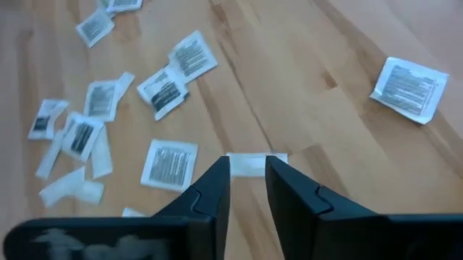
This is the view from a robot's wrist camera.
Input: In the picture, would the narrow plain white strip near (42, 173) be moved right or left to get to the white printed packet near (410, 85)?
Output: right
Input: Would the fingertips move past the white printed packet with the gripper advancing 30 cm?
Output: yes
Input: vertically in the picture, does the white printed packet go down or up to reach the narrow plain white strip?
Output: down
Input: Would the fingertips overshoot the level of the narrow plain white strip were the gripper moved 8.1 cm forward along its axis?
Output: no
